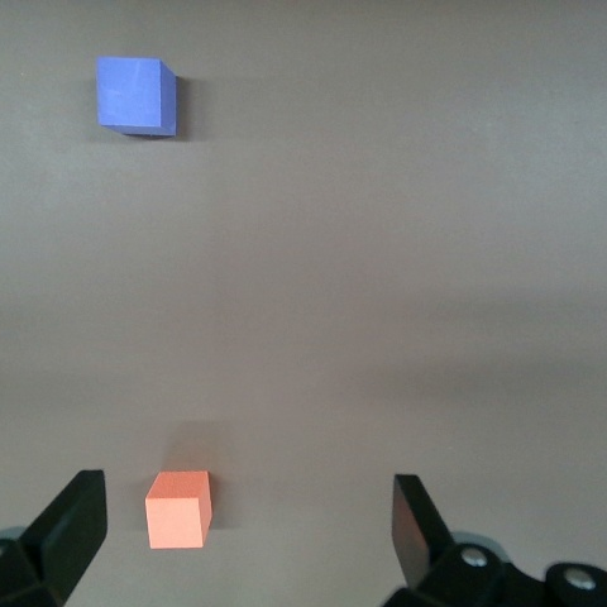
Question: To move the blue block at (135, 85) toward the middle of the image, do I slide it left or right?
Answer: Right

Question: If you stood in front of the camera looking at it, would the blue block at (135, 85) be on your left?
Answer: No

